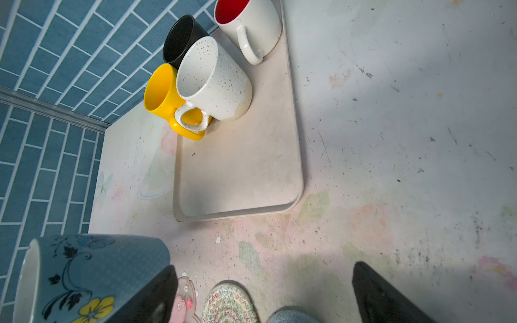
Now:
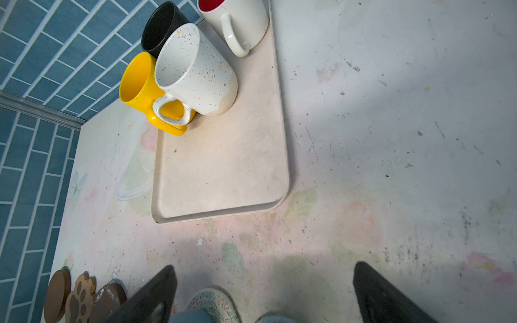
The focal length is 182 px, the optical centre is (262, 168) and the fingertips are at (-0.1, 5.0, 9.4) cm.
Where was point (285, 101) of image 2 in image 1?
[299, 107]
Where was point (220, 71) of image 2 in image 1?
[237, 80]
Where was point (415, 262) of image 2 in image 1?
[426, 264]
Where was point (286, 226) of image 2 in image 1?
[300, 227]
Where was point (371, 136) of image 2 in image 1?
[383, 141]
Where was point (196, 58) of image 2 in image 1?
[215, 70]
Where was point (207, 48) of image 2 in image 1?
[225, 59]
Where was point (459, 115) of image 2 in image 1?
[472, 121]
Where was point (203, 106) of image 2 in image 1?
[220, 113]
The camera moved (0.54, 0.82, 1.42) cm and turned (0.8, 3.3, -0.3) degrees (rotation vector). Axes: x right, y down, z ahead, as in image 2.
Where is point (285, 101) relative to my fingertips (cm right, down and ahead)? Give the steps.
Same point in image 1: (299, 107)
Lens distortion: small, but non-square pixels can throw off triangulation
Depth ≈ 26.1 cm
Right of the camera ≈ 3.3 cm
Down from the camera ≈ -9.1 cm
From the fingertips = (right, down, depth) - fingertips = (3.3, -9.1, 26.1) - (-0.1, 5.0, 9.4) = (3.4, -14.1, 16.7) cm
If I closed now, would that point be between the fingertips? no
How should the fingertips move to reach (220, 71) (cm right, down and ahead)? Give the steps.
Same point in image 1: (237, 80)
Lens distortion: small
Without the rotation = (237, 80) rotated by (-0.8, -3.3, 0.3) degrees = (227, 82)
Shift in y = 82 - 71 = 11 px
Pixels from centre = 82 - 168 = -86 px
Depth = (focal length × move down - pixels from centre × move ahead) / shift = (182 × 0.82 - (-86) × 1.42) / 11 = (149.24 - (-122.12)) / 11 = 271.36 / 11 = 24.7 cm
Right of the camera ≈ -5.7 cm
Down from the camera ≈ -12.5 cm
From the fingertips = (right, down, depth) - fingertips = (-5.7, -12.5, 24.7) - (-0.1, 5.0, 9.4) = (-5.6, -17.5, 15.3) cm
If I closed now, would that point be between the fingertips? no
